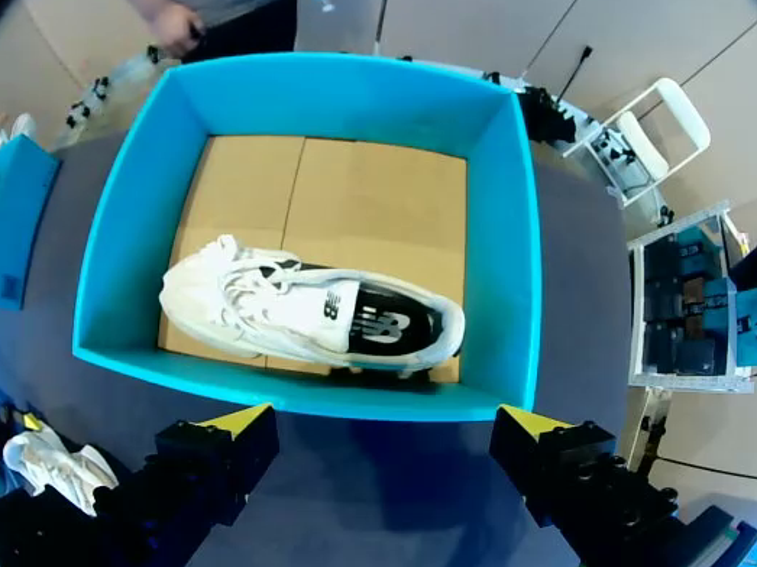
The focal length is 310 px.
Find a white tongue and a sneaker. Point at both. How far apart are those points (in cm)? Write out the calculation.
White tongue: at (313, 311), depth ≈ 21.8 cm
Sneaker: at (248, 301), depth ≈ 22.5 cm
Difference across the image ≈ 5.7 cm
Depth difference = 22.5 - 21.8 = 0.7 cm
Total distance = sqrt(difference across the image^2 + depth difference^2) = sqrt(5.7^2 + 0.7^2) = 5.7 cm
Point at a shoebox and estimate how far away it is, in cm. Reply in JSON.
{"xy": [374, 203], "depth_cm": 34.1}
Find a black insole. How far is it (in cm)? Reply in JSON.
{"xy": [392, 326], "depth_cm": 27.4}
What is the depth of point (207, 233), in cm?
31.0
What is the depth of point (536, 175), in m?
0.383
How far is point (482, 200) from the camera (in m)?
0.311
